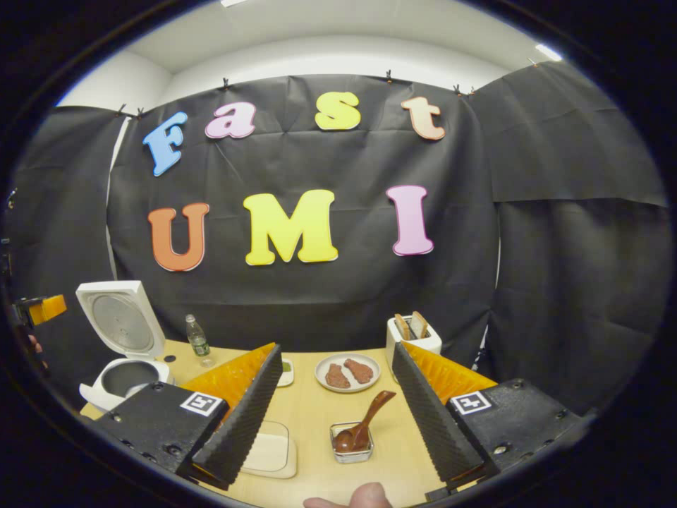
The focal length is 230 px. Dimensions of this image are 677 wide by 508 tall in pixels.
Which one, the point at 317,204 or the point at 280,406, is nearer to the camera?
the point at 280,406

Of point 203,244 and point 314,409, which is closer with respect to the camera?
point 314,409

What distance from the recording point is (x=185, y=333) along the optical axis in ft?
2.654

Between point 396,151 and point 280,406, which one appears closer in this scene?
point 280,406

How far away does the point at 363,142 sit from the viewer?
87.2 cm

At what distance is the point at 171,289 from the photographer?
78.8 cm

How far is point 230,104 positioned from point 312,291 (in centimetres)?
109.5

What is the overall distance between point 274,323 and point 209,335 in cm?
32.6

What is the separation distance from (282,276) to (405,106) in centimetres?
108.9

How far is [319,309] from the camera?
869 millimetres

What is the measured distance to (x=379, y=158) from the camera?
0.874 meters

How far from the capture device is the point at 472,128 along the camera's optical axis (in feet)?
2.834

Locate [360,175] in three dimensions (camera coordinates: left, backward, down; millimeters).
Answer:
(-89, -875, -365)

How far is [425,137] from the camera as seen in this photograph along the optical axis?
0.877 metres

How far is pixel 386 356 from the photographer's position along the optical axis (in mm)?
697

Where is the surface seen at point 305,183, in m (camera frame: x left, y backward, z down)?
(0.130, -0.863, -0.323)

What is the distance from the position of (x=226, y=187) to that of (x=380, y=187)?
64.1 cm
